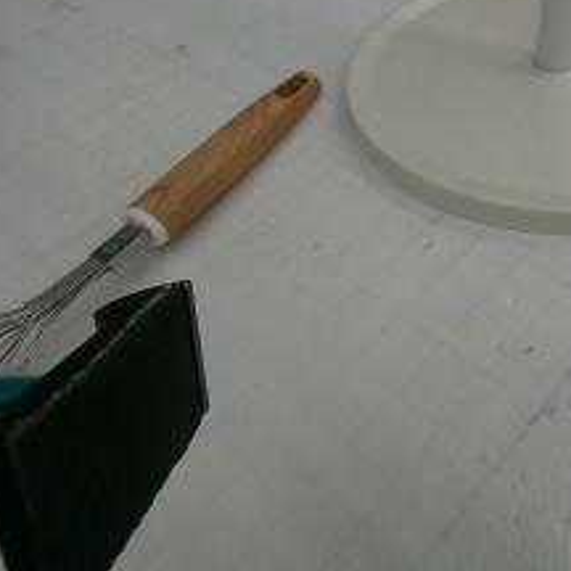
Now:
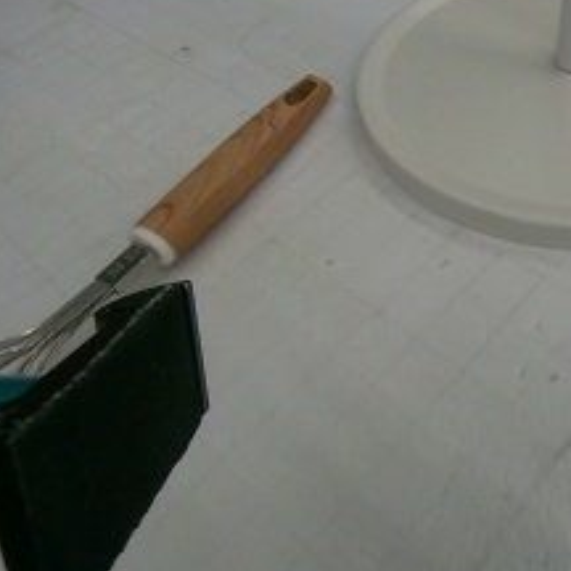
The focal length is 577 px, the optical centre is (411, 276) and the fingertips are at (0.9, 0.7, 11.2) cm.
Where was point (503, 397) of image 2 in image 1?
[481, 368]
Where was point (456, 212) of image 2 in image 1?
[439, 199]
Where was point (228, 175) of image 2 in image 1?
[221, 162]
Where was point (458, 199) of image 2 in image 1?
[441, 185]
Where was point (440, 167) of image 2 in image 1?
[424, 156]
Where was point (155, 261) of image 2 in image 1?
[148, 241]
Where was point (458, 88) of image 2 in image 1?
[442, 84]
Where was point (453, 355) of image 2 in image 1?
[433, 329]
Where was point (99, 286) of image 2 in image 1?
[93, 263]
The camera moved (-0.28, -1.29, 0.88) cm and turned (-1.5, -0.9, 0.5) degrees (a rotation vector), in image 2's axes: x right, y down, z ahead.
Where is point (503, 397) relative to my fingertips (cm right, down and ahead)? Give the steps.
Match in image 1: (481, 368)
Lens distortion: small
Without the rotation = (481, 368) rotated by (1.5, 0.9, -0.5) degrees = (491, 352)
Parallax in y = 352 - 397 = -45 px
Pixels from centre = 352 - 276 = 76 px
Depth = (focal length * move down - pixels from centre * move ahead) / parallax = (577 * (-1.29) - 76 * 0.88) / (-45) = (-744.33 - 66.88) / (-45) = -811.21 / (-45) = 18.0 cm
Right of the camera = (x - centre x) * depth / focal length = (503 - 411) * 18.0 / 577 = 2.9 cm
Down from the camera = (y - centre y) * depth / focal length = (397 - 276) * 18.0 / 577 = 3.8 cm
From the fingertips = (right, down, depth) - fingertips = (2.9, 3.8, 18.0) - (0.9, 0.7, 11.2) = (2.0, 3.1, 6.8) cm
Between the fingers? no
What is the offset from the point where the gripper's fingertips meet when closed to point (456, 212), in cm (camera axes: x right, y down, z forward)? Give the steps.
Match in image 1: (439, 199)
Lens distortion: small
Without the rotation = (439, 199) rotated by (1.5, 0.9, -0.5) degrees = (447, 183)
Parallax in y = 183 - 212 = -29 px
Pixels from centre = 183 - 276 = -93 px
Depth = (focal length * move down - pixels from centre * move ahead) / parallax = (577 * (-1.29) - (-93) * 0.88) / (-29) = (-744.33 - (-81.84)) / (-29) = -662.49 / (-29) = 22.8 cm
Right of the camera = (x - centre x) * depth / focal length = (456 - 411) * 22.8 / 577 = 1.8 cm
Down from the camera = (y - centre y) * depth / focal length = (212 - 276) * 22.8 / 577 = -2.5 cm
From the fingertips = (right, down, depth) - fingertips = (1.8, -2.5, 22.8) - (0.9, 0.7, 11.2) = (0.9, -3.2, 11.6) cm
Between the fingers? no
